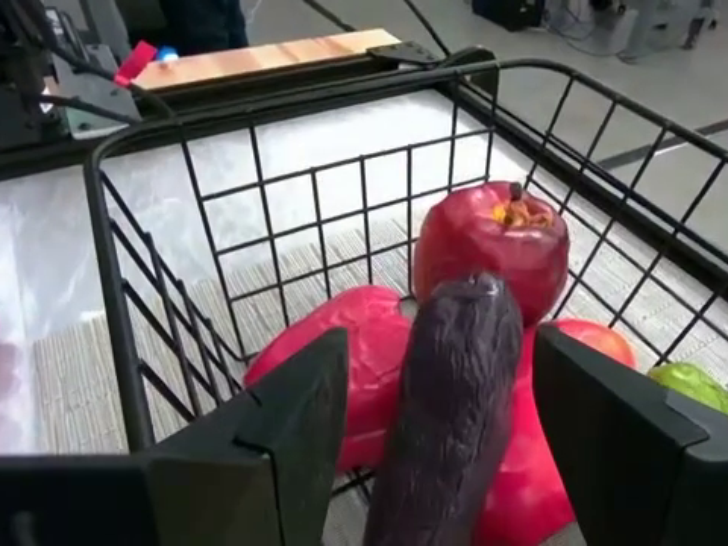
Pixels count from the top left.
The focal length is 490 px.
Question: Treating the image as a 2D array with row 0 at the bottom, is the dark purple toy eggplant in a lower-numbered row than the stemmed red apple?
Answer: yes

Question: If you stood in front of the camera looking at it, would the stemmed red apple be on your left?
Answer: yes

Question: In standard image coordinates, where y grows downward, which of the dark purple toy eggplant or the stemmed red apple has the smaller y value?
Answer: the stemmed red apple

